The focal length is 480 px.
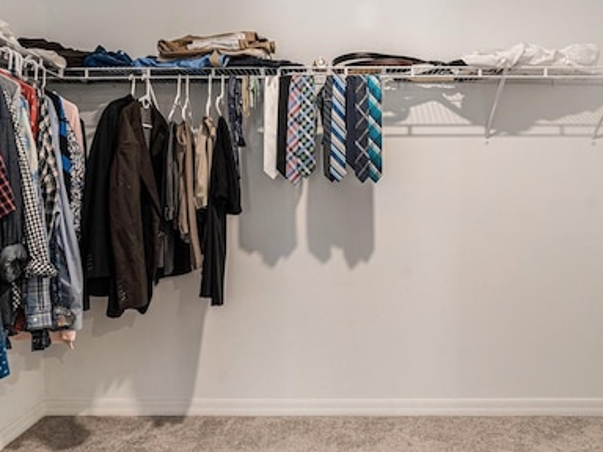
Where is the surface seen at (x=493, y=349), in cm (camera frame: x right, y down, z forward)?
(104, 66, 250)

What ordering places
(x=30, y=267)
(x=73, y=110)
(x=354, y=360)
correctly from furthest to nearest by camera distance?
(x=354, y=360)
(x=73, y=110)
(x=30, y=267)

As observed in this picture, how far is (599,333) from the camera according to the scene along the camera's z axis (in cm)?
245

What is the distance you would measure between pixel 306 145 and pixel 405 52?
0.80 metres

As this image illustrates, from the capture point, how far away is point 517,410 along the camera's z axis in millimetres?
2472

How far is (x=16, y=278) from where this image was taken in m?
1.73

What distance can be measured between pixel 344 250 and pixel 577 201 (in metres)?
1.28

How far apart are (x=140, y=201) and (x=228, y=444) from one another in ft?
3.88

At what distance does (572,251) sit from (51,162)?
98.3 inches

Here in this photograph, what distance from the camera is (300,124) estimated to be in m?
2.26

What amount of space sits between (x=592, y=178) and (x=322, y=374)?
180 cm

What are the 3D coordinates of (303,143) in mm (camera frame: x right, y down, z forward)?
(18, -397, 2263)

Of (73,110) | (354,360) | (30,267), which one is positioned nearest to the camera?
(30,267)

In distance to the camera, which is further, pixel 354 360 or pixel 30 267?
pixel 354 360

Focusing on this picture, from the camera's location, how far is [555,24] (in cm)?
240

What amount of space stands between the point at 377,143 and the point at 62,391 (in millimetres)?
2114

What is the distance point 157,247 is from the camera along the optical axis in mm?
2228

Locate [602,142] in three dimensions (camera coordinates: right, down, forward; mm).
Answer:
(1621, -452, 2401)

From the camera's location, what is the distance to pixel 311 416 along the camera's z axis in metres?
2.56

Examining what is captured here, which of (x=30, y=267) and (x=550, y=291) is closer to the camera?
(x=30, y=267)

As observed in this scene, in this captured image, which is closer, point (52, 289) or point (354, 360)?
point (52, 289)

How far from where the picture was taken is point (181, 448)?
2.29m

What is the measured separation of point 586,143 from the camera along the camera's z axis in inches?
94.9
